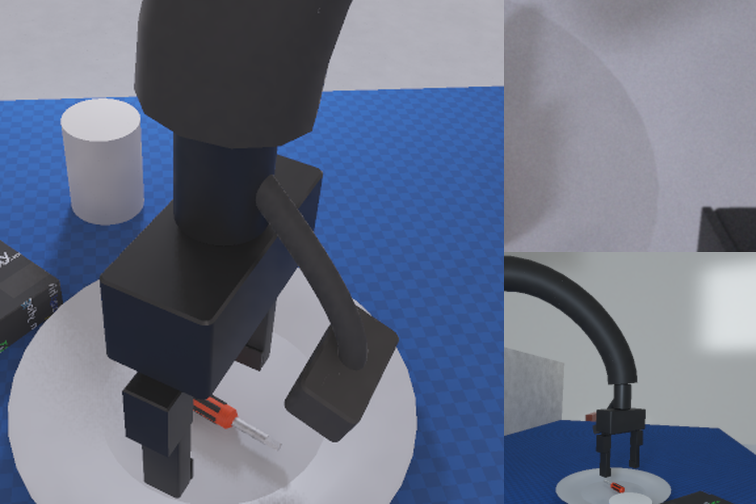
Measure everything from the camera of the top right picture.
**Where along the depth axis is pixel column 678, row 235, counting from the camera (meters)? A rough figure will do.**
0.15 meters

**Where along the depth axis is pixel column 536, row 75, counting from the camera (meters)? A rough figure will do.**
0.12 meters

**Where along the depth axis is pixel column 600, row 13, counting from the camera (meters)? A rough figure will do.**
0.11 meters

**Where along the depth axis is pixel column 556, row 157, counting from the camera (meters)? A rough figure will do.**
0.13 meters

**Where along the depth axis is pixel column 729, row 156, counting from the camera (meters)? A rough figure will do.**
0.14 meters

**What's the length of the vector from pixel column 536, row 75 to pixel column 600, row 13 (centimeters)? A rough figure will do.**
3 centimeters

